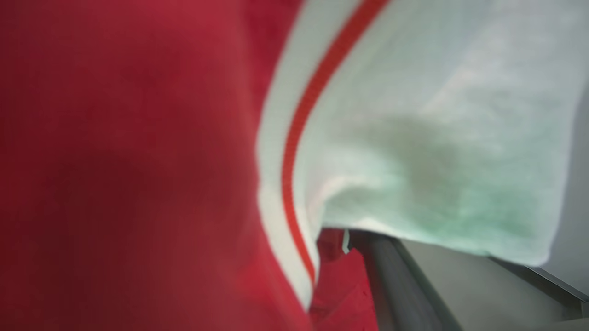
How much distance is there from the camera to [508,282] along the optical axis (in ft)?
1.738

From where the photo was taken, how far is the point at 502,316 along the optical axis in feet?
1.552

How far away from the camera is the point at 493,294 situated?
1.669ft

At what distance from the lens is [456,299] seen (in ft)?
1.639

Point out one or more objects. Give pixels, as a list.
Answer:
- white panel (413,114)

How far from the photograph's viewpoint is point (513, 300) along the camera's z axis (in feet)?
1.636

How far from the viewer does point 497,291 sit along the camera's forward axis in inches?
20.23
